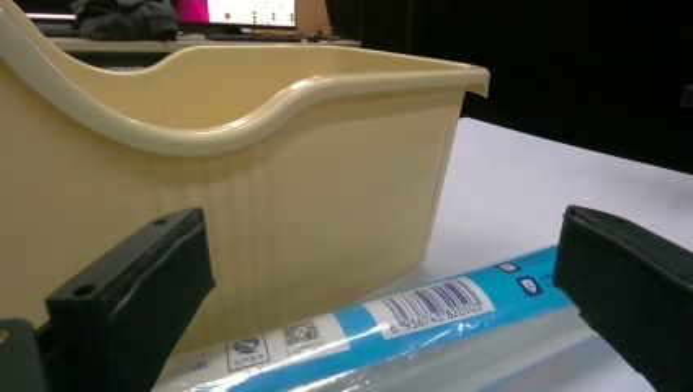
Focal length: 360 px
Estimate the distance that separates the bin at column 286, row 136 and the barcode label at column 453, row 299. Answer in mm. Leave out the unit. 111
width of the barcode label at column 453, row 299? Answer in mm. Leave out the unit. 19
